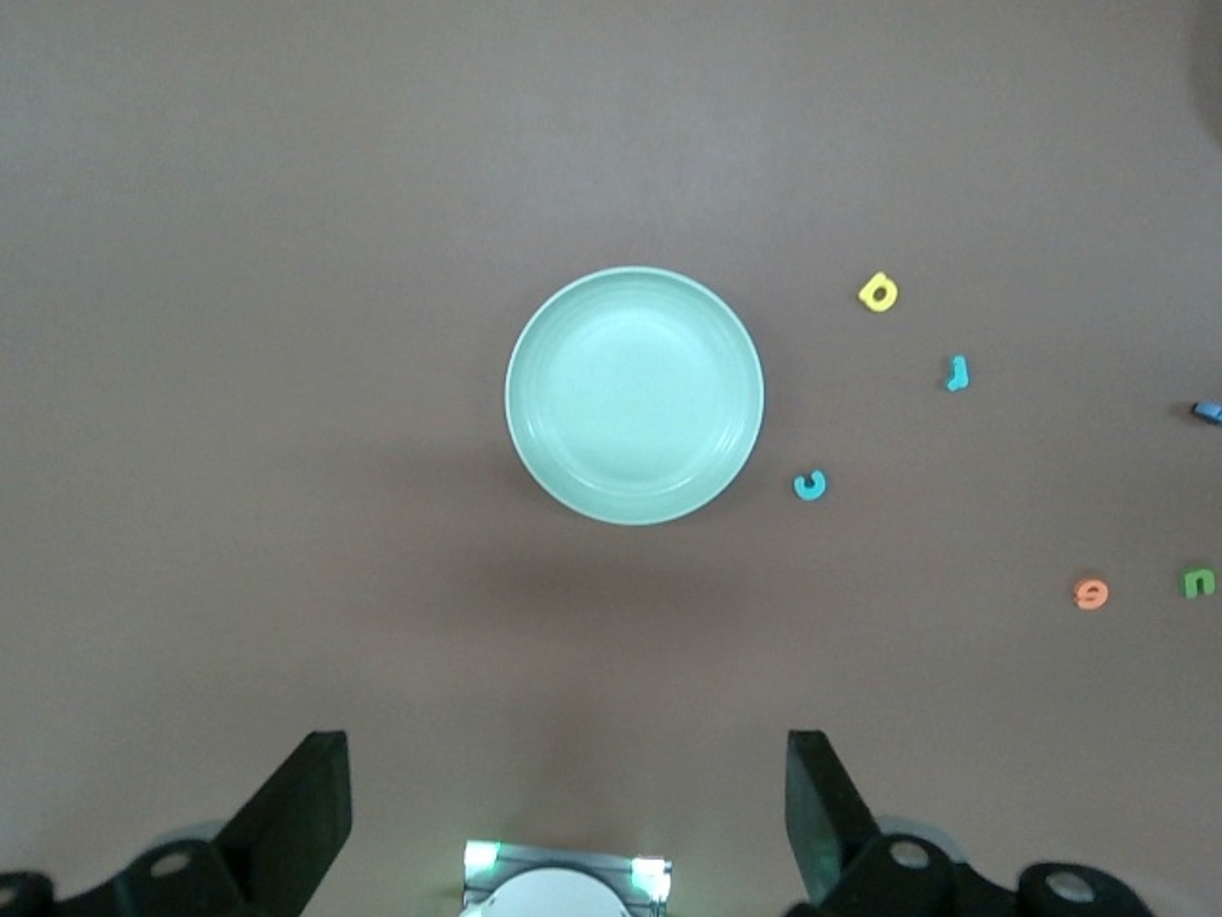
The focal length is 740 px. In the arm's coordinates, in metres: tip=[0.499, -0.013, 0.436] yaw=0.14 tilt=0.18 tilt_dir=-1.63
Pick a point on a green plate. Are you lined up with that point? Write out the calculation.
Green plate: pixel (634, 383)
Spot straight below the gripper: (622, 400)
Error right in the picture: about 0.010 m
Error up in the picture: about 0.014 m
Picture right, in the arm's axes = (cos(yaw), sin(yaw)) = (cos(0.14), sin(0.14)) = (0.990, 0.140)
Picture up, in the arm's axes = (-sin(yaw), cos(yaw)) = (-0.140, 0.990)
Move = error right * picture right + error up * picture up = 0.010 * (0.990, 0.140) + 0.014 * (-0.140, 0.990) = (0.008, 0.015) m
Target = tip + move = (0.499, -0.013) + (0.008, 0.015) = (0.507, 0.002) m
Length of the move = sqrt(0.008^2 + 0.015^2) = 0.017 m
Lined up (within 0.02 m)? 0.017 < 0.02, so yes
